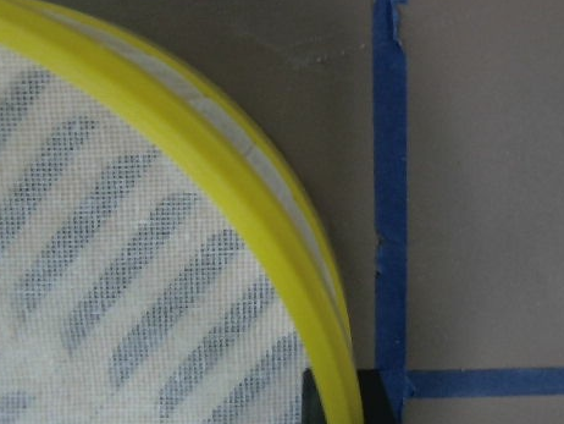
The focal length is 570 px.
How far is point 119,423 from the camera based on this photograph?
15.7 cm

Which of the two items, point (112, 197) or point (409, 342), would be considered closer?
point (112, 197)

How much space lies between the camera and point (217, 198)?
10.6 centimetres

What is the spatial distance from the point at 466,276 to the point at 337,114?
2.54 inches

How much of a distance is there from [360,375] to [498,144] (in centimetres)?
7.8

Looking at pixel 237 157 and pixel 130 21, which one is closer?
pixel 237 157

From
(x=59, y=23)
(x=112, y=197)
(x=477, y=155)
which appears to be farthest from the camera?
(x=477, y=155)

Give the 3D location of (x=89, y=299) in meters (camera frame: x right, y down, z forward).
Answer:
(-0.050, 0.023, 0.151)

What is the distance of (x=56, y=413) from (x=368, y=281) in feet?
0.317

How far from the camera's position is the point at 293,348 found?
0.479 ft

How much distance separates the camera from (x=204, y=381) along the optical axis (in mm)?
152

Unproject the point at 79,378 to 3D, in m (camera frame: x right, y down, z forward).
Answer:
(-0.055, 0.045, 0.156)

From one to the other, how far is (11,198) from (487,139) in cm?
13.2

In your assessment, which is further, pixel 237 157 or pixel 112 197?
pixel 112 197

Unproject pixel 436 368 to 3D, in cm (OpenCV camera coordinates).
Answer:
(5.0, 5.0, 18.3)

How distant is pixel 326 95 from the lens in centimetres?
16.5

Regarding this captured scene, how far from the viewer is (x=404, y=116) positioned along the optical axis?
0.165 meters

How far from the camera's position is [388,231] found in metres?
0.173

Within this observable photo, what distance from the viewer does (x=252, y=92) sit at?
0.545 ft

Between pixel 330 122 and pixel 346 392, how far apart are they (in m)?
0.082

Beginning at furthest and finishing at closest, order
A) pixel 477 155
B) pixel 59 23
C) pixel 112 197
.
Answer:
pixel 477 155 → pixel 112 197 → pixel 59 23

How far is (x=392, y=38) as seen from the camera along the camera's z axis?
0.526 ft
